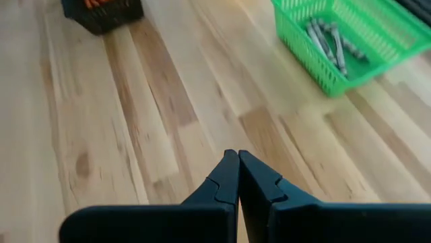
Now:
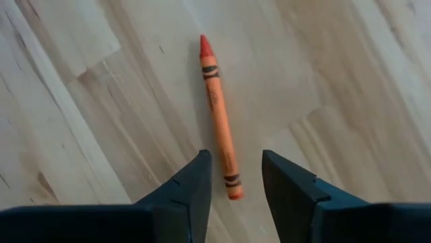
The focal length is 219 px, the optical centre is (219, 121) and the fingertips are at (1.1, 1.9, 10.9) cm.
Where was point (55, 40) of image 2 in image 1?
[146, 163]
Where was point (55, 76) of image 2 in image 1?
[140, 181]
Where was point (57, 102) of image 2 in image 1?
[138, 197]
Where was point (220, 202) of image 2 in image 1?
out of view
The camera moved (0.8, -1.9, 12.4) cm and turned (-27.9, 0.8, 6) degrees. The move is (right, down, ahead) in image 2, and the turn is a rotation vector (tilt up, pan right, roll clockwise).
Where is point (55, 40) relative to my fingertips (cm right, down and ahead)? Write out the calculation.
Match in image 1: (146, 163)
Lens distortion: small
Corrected for the turn = (146, 163) rotated by (27.9, -0.8, -6) degrees = (140, 62)
Shift in x = 140 - 55 = 85 px
Pixels from centre = 140 - 219 = -79 px
Depth = (focal length * move right - pixels from centre * move ahead) / shift = (219 * 0.8 - (-79) * 12.4) / 85 = (175.2 - (-979.6)) / 85 = 1154.8 / 85 = 13.6 cm
Right of the camera = (x - centre x) * depth / focal length = (55 - 219) * 13.6 / 219 = -10.2 cm
Down from the camera = (y - centre y) * depth / focal length = (40 - 121) * 13.6 / 219 = -5.0 cm
Offset = (right, down, depth) - fingertips = (-10.2, -5.0, 13.6) - (1.1, 1.9, 10.9) = (-11.3, -6.9, 2.7) cm
Is that point where the fingertips would close? no
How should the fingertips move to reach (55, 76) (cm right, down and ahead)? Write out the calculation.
Match in image 1: (140, 181)
Lens distortion: small
Corrected for the turn = (140, 181) rotated by (27.9, -0.8, -6) degrees = (139, 80)
Shift in x = 139 - 55 = 84 px
Pixels from centre = 139 - 219 = -80 px
Depth = (focal length * move right - pixels from centre * move ahead) / shift = (219 * 0.8 - (-80) * 12.4) / 84 = (175.2 - (-992)) / 84 = 1167.2 / 84 = 13.9 cm
Right of the camera: about -10.6 cm
Down from the camera: about -2.9 cm
Offset = (right, down, depth) - fingertips = (-10.6, -2.9, 13.9) - (1.1, 1.9, 10.9) = (-11.7, -4.8, 3.0) cm
Is that point where the fingertips would close? no
